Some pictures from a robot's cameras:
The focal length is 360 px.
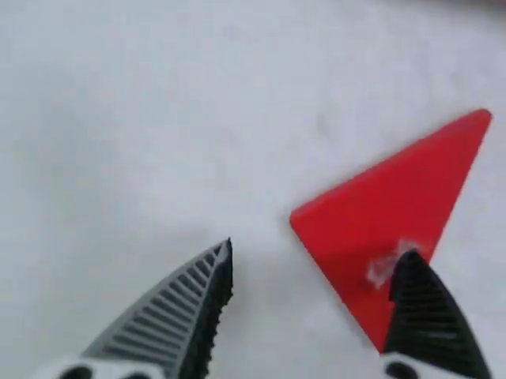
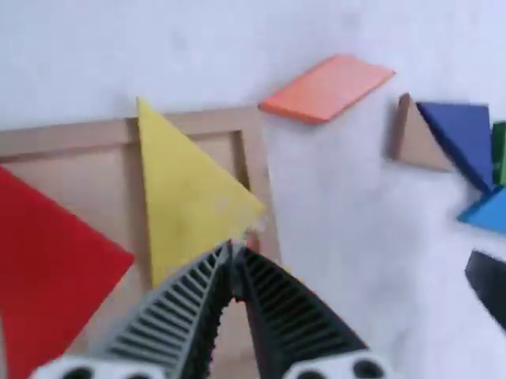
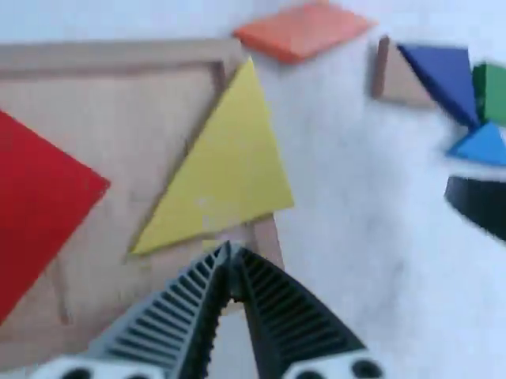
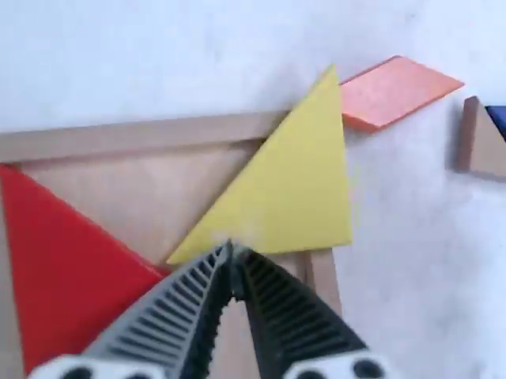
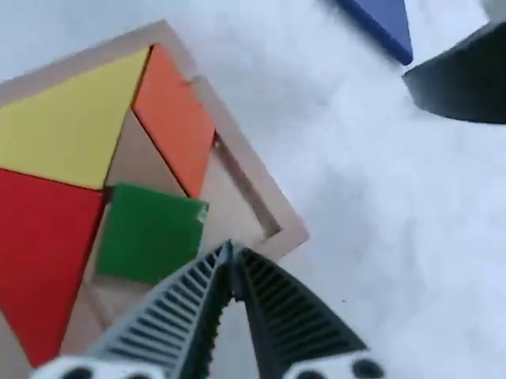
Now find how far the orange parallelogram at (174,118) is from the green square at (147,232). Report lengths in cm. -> ~4.8 cm
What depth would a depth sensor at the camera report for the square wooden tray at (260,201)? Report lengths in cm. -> ~15.1 cm
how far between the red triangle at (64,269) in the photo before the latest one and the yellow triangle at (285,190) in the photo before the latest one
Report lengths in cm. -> ~8.0 cm
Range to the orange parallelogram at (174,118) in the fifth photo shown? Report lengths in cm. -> ~14.8 cm
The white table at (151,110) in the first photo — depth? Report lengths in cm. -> ~12.2 cm
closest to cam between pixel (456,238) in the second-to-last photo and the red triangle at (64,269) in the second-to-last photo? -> the red triangle at (64,269) in the second-to-last photo
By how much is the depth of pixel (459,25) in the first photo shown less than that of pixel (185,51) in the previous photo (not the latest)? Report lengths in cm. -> 3.9 cm
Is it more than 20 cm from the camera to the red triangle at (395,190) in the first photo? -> no
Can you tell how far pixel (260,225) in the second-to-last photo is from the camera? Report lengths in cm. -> ~13.0 cm
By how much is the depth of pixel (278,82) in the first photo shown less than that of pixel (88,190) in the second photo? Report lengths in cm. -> 3.6 cm
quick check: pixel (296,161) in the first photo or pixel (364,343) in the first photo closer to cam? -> pixel (296,161) in the first photo
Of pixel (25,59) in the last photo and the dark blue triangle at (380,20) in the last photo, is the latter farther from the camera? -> yes
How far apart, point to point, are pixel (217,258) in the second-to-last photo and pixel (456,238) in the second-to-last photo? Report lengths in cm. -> ~11.2 cm
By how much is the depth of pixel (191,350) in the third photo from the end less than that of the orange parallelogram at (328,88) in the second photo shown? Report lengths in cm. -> 8.8 cm
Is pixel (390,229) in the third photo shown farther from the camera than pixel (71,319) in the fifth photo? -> yes
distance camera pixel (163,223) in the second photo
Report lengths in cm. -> ~15.1 cm
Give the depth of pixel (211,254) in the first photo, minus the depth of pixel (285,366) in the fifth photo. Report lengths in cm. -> 3.7 cm
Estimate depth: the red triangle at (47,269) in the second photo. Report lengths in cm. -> ~14.0 cm
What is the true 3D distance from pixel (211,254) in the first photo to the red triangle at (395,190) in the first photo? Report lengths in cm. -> ~6.2 cm
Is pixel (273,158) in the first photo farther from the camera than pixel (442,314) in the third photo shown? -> no
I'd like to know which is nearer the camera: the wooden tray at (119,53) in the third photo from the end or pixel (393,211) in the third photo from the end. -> the wooden tray at (119,53) in the third photo from the end
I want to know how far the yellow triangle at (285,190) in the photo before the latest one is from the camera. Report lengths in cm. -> ~13.0 cm
